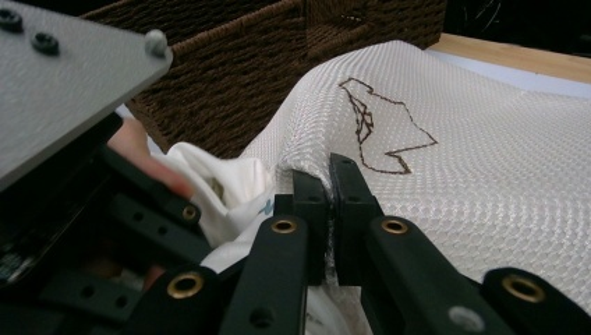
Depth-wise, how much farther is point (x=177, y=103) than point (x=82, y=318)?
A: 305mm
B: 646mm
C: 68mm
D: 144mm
D: 144mm
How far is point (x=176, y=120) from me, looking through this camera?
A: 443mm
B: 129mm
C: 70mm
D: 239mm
D: 239mm
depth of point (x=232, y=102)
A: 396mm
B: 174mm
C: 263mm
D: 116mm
C: 263mm
